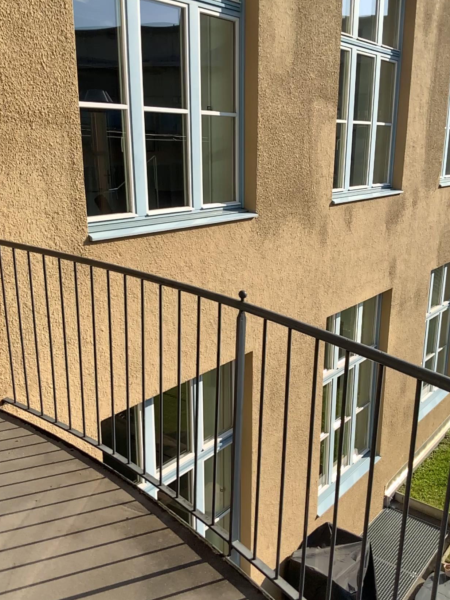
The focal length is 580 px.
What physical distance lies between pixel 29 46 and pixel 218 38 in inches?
73.9

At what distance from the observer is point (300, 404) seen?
185 centimetres

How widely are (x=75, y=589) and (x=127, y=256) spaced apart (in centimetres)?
247

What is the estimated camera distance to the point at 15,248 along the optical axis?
3414 millimetres

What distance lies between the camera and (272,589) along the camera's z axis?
201 centimetres

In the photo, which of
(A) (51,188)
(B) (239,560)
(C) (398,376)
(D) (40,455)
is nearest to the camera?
(C) (398,376)

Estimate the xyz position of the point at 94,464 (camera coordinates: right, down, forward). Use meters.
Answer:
(-0.64, 0.81, 2.87)

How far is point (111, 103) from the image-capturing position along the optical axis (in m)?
4.06

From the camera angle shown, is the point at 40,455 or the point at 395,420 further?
the point at 40,455

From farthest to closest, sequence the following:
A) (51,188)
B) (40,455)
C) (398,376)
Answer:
(51,188), (40,455), (398,376)

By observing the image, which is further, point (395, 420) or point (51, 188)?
point (51, 188)

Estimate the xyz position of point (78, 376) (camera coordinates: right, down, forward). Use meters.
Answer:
(-0.98, 0.52, 3.92)

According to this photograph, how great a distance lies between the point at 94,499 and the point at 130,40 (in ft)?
9.85

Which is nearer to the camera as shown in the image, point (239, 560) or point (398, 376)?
point (398, 376)

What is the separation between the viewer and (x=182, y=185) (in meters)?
4.59

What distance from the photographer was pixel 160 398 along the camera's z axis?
94.1 inches

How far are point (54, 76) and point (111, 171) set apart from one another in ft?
2.87

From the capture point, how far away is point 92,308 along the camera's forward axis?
3881mm

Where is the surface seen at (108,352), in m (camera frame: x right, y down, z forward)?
(-0.81, 0.36, 4.05)

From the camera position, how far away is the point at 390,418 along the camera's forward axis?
59.0 inches

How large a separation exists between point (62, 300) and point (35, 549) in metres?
1.75

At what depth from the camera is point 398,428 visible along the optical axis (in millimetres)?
1484

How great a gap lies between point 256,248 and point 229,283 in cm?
39
